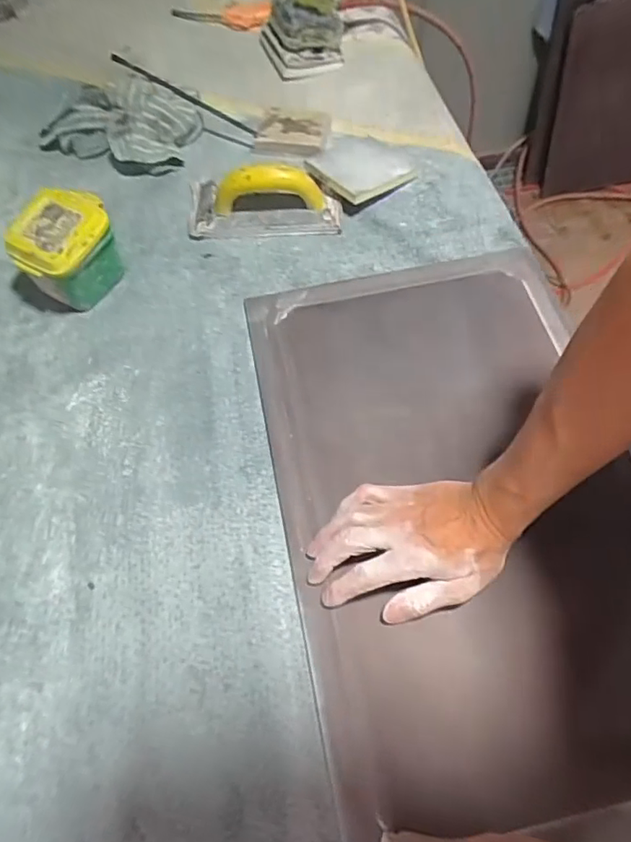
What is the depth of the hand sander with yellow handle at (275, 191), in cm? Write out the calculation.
Edges: (191, 211), (341, 206)
True span ≈ 18.8 cm
Apparent span = √((341 - 191)² + (211 - 206)²) = 150 px
Focal length ≈ 570 px
Depth = focal length × true span / apparent span = 570 × 18.8 / 150 = 71.4 cm
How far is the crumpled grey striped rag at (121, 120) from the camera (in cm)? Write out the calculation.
Edges: (45, 125), (182, 166)
True span ≈ 20.0 cm
Apparent span = √((182 - 45)² + (166 - 125)²) = 143 px
Depth = focal length × true span / apparent span = 570 × 20.0 / 143 = 79.7 cm
